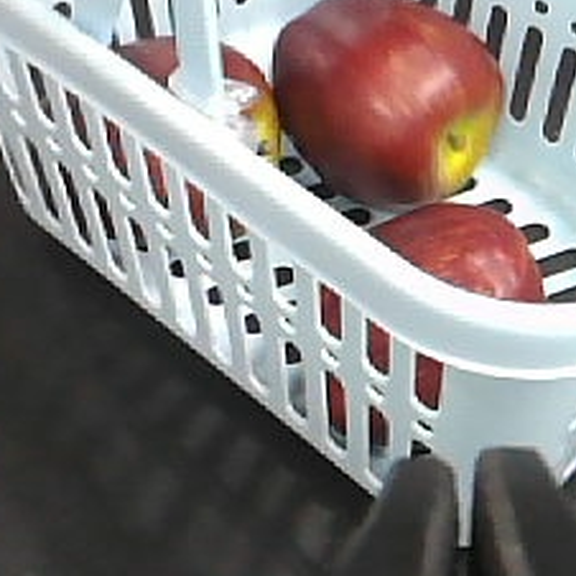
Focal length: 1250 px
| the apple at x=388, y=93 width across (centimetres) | 8.3 |
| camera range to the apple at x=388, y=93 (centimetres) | 43.1 |
